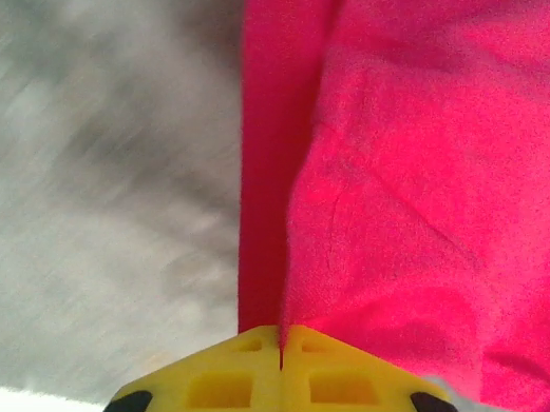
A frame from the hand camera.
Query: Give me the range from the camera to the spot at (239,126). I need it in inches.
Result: 11
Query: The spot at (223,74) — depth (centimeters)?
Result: 27
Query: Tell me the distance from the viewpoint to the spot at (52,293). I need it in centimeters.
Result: 23
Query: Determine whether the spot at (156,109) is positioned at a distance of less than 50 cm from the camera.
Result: yes
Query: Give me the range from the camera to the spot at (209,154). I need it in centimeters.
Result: 27
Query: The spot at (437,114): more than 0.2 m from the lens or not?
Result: yes
